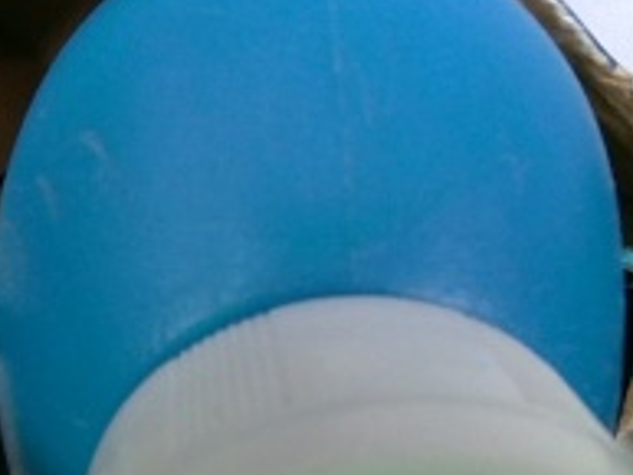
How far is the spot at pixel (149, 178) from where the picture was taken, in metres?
0.078 metres
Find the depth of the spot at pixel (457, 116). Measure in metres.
0.083 metres
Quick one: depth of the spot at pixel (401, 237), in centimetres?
8.0 centimetres
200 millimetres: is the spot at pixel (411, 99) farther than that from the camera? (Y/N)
N
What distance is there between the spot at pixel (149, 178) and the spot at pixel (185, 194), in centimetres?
0.5 centimetres
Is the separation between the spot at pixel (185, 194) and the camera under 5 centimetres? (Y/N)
N
